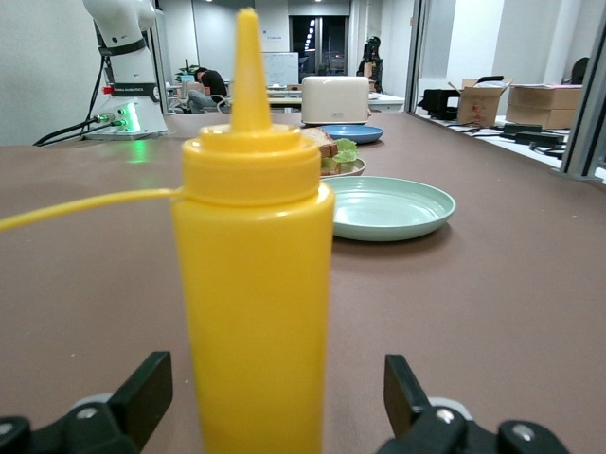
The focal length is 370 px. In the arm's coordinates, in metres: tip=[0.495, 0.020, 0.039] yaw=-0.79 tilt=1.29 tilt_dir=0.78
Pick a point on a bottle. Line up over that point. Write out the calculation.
Bottle: pixel (254, 285)
Spot straight below the gripper: (285, 434)
Offset right in the picture ~ -0.002 m
Offset up in the picture ~ -0.049 m (as if seen from straight overhead; perspective puts the point's pixel above the landing spot)
Picture right, in the arm's axes = (cos(yaw), sin(yaw)) = (cos(-0.79), sin(-0.79)) = (0.704, -0.710)
Picture up, in the arm's axes = (-sin(yaw), cos(yaw)) = (0.710, 0.704)
Move = offset right * picture right + offset up * picture up = -0.002 * (0.704, -0.710) + (-0.049) * (0.710, 0.704) = (-0.036, -0.033) m
New position = tip + move = (0.495, 0.020) + (-0.036, -0.033) = (0.459, -0.013) m
Distance to move = sqrt((-0.036)**2 + (-0.033)**2) = 0.049 m
Lined up already (within 0.02 m)? 0.049 >= 0.02, so no
